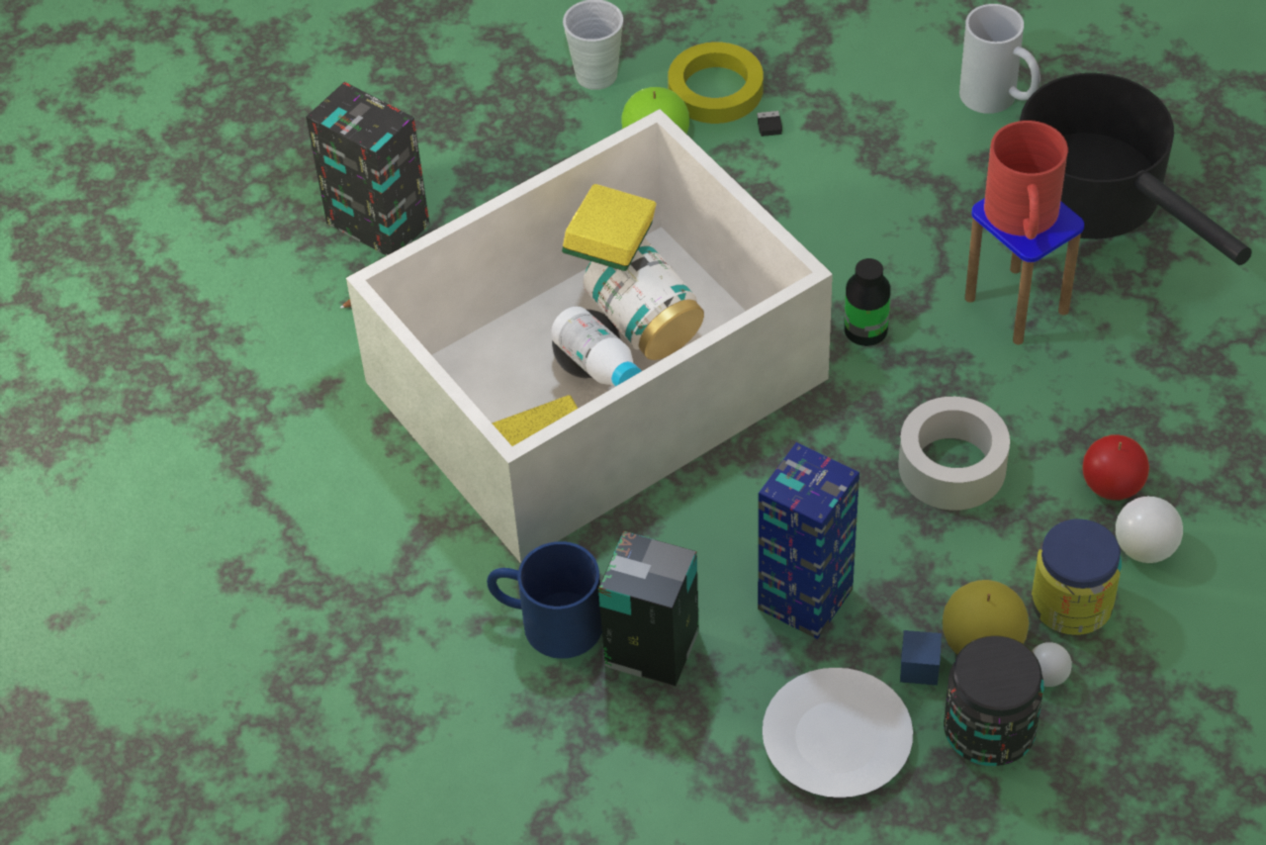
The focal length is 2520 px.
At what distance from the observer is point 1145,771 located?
7.870 feet

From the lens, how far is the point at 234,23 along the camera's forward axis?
3087 mm

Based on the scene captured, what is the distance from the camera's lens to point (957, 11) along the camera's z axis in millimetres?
3053

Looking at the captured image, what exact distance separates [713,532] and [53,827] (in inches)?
28.21

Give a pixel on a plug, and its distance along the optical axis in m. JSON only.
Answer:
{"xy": [769, 124], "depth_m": 2.935}

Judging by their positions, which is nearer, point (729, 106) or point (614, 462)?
point (614, 462)

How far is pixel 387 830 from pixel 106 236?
2.805 ft

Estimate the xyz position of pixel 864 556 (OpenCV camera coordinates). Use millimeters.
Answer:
(236, 136, 2564)

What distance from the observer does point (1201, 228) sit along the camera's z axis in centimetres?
267.5

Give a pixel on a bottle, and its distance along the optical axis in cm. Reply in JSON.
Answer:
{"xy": [593, 346], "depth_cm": 258.0}

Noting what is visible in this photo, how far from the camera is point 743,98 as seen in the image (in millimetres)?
2941

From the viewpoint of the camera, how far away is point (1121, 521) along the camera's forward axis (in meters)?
2.52

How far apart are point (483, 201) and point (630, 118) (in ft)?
0.64

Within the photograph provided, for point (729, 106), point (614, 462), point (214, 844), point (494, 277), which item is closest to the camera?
point (214, 844)

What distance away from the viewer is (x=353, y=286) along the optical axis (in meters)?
2.59

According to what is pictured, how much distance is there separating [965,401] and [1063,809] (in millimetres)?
463

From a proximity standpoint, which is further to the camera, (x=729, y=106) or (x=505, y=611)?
(x=729, y=106)

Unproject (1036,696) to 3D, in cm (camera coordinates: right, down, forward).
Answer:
(37.5, 25.5, 234.3)

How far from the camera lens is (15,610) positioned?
256.1 centimetres
